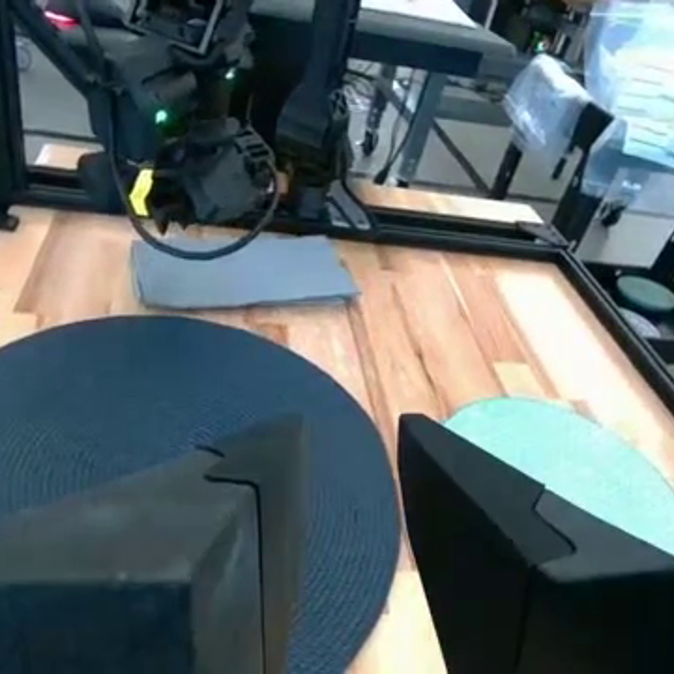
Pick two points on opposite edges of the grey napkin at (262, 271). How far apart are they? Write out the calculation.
Physical size ≈ 24.4 cm
Endpoints: (136, 276), (345, 269)
Size in the image = √((345 - 136)² + (276 - 269)²) = 209 px
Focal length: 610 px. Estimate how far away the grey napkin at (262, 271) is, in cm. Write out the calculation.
Distance from the camera = focal length · physical size / size in the image = 610 · 24.4 / 209 = 71.2 cm
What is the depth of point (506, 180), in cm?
201.3
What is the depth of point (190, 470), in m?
0.07
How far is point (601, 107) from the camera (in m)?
1.37
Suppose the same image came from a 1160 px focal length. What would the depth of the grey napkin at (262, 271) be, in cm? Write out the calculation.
Distance from the camera = focal length · physical size / size in the image = 1160 · 24.4 / 209 = 135.4 cm
